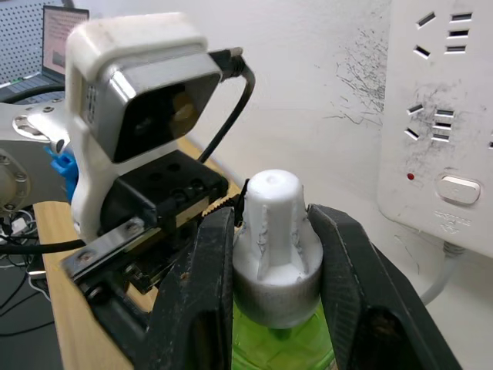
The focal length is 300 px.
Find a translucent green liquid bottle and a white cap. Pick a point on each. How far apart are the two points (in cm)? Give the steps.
Translucent green liquid bottle: at (296, 352), depth ≈ 9.1 cm
White cap: at (278, 246), depth ≈ 7.7 cm
Offset in the image plane ≈ 3.6 cm
Depth offset = 9.1 − 7.7 = 1.4 cm
Straight-line distance = √(offset in the image plane² + depth offset²) = √(3.6² + 1.4²) = 3.9 cm
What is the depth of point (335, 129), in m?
0.27
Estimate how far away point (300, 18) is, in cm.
25.0
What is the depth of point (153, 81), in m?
0.09
